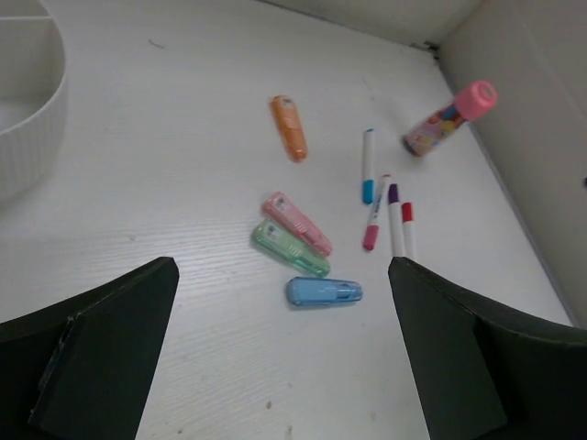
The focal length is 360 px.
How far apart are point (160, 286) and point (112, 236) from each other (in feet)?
0.560

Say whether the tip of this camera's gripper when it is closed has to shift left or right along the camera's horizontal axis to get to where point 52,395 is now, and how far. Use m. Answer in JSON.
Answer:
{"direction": "left", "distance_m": 0.046}

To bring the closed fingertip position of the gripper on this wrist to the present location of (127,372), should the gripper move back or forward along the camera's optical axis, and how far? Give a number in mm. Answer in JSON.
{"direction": "back", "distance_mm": 42}

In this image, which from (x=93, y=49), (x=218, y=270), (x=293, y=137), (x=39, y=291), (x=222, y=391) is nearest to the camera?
(x=39, y=291)

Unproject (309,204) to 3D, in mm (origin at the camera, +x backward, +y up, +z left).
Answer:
(-396, 22, -15)

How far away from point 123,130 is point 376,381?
13.14 inches

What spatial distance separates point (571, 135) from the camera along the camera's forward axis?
62.5 centimetres

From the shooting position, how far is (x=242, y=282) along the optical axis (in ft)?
1.046

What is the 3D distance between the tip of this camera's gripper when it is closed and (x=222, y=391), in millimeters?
174

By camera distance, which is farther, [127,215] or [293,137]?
[293,137]

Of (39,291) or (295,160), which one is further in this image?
(295,160)

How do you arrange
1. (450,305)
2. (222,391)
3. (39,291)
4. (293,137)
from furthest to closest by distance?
1. (293,137)
2. (222,391)
3. (39,291)
4. (450,305)

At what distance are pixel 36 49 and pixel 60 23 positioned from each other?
4.80 inches

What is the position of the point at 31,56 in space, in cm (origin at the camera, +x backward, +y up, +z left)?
(-24.1, 11.4, 17.9)

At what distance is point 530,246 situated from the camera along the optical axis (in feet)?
2.079

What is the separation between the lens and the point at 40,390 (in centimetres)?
7.2

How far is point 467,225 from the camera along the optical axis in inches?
21.70

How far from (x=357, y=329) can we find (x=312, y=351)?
0.197 feet

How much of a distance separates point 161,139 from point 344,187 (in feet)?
0.704

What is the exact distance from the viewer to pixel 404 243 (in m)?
0.454

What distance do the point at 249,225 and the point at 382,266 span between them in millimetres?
168

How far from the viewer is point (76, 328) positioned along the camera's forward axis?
8.3 centimetres

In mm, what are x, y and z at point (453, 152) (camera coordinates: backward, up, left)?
(-623, 127, -275)

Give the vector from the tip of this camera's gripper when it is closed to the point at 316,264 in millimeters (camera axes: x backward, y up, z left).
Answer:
(-208, -23, -27)

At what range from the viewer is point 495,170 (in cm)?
68.4

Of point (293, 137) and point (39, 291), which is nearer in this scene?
point (39, 291)

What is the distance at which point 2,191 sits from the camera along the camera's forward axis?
0.726ft
